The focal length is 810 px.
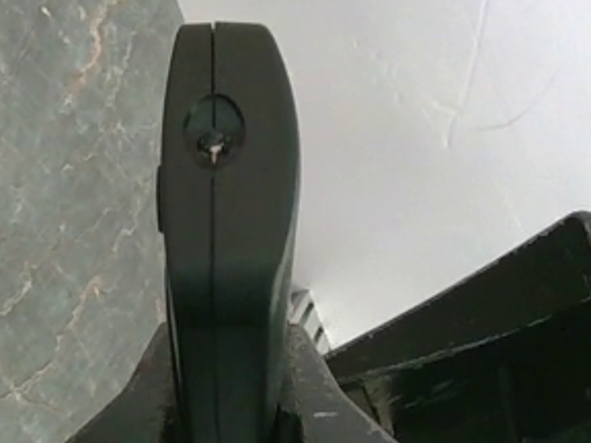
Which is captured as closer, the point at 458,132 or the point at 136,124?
the point at 136,124

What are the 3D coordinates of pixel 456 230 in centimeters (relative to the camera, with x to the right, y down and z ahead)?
(15.6, 0.9, 79.7)

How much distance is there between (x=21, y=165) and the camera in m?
0.449

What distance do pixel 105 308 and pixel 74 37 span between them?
190mm

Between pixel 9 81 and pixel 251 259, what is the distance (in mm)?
425

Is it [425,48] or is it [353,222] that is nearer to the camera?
[425,48]

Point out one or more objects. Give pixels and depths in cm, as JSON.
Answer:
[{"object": "remote", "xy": [230, 210], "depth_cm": 7.8}]

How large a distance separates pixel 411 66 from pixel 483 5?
82 millimetres

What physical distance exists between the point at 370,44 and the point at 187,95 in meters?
0.691

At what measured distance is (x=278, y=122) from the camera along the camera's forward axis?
0.265ft

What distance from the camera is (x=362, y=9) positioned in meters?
0.742

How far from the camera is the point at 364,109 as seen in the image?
30.35 inches

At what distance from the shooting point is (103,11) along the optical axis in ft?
1.946

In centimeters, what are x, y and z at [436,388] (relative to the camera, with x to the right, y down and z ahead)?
(3.6, 4.3, 20.8)

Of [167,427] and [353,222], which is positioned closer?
[167,427]

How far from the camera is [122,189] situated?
1.801 feet

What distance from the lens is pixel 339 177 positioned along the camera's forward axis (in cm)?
79.6

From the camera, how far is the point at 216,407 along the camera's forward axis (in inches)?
3.55
